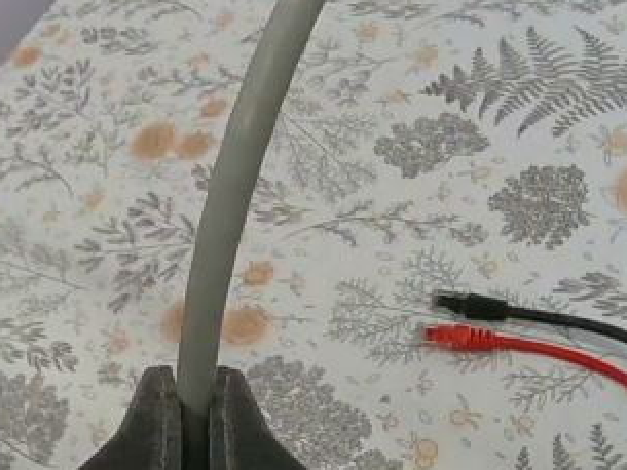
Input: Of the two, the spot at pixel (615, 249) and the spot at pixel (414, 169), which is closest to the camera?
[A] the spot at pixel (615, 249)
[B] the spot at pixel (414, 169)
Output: A
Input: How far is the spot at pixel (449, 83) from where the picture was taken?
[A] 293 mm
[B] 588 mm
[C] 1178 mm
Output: B
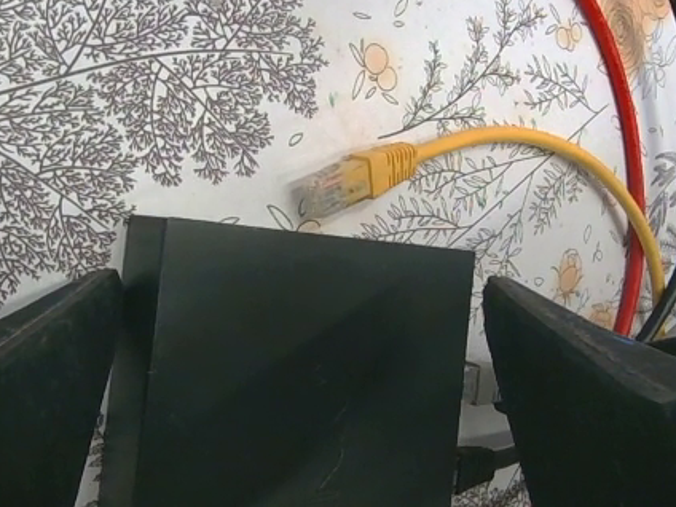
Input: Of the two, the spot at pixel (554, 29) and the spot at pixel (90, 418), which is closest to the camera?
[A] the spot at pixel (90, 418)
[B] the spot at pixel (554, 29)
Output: A
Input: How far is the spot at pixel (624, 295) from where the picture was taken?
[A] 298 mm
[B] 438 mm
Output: A
